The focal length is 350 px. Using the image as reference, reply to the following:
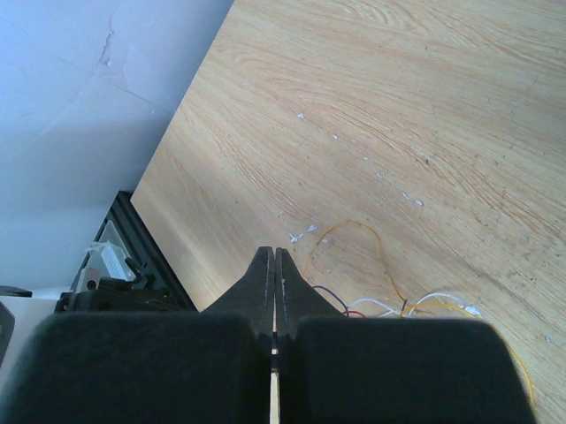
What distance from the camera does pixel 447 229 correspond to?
1.041 feet

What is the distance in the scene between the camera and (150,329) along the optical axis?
33 millimetres

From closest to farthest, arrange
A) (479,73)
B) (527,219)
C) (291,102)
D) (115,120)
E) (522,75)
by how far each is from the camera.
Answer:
(527,219) < (522,75) < (479,73) < (291,102) < (115,120)

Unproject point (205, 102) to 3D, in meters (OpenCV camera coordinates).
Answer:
(-0.139, -0.195, 0.606)

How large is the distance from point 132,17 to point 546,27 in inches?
23.48

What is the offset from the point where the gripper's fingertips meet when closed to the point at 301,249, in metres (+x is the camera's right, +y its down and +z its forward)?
(0.025, 0.024, 0.267)

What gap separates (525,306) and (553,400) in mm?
66

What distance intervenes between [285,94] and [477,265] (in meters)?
0.325

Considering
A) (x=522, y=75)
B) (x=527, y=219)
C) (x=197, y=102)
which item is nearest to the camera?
(x=527, y=219)

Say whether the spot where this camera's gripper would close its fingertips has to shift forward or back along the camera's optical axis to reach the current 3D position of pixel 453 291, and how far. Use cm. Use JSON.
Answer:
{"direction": "forward", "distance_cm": 15.5}

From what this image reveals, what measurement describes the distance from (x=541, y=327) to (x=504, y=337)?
0.089ft

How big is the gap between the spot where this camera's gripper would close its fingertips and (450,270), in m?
0.224

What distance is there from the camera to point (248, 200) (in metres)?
0.488

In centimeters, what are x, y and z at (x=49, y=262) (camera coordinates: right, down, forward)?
(-51.3, 10.6, 74.7)

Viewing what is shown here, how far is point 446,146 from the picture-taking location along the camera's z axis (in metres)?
0.332

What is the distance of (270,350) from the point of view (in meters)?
0.046

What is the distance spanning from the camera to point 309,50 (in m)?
0.469

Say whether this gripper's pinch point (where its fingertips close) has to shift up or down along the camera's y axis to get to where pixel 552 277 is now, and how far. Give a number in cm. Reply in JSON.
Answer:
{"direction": "down", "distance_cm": 3.1}

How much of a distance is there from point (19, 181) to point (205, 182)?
1.194 feet

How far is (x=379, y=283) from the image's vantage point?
1.138 ft

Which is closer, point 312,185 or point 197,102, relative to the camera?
point 312,185

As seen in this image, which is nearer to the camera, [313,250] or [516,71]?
[516,71]

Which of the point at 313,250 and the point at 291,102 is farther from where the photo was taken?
the point at 291,102

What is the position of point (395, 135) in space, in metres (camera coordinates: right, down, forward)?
(0.117, -0.083, 0.367)

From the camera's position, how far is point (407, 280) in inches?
13.02

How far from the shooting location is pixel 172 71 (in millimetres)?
679

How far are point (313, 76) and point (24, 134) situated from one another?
1.668ft
